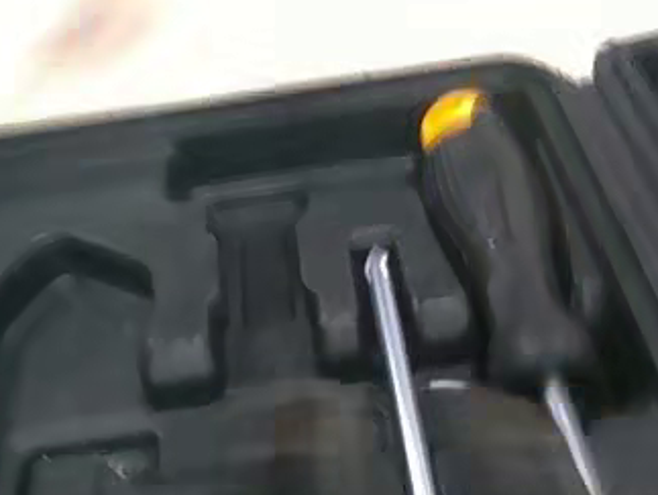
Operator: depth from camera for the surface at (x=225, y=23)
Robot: 283 mm.
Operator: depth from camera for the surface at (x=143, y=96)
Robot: 256 mm.
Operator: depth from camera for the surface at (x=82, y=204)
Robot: 191 mm.
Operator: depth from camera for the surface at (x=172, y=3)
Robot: 298 mm.
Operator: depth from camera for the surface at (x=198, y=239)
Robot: 179 mm.
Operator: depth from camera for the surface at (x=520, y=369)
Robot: 144 mm.
